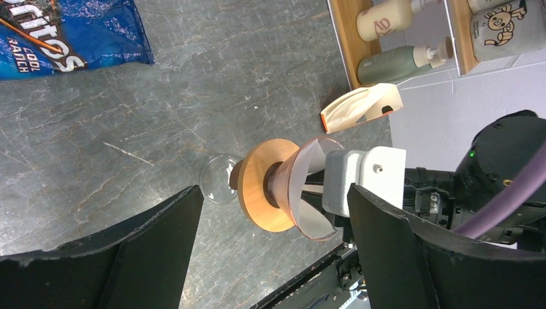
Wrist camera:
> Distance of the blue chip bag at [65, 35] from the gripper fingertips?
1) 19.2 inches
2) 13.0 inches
2
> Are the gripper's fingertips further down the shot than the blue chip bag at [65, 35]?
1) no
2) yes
2
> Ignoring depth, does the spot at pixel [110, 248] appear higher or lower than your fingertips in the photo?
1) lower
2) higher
1
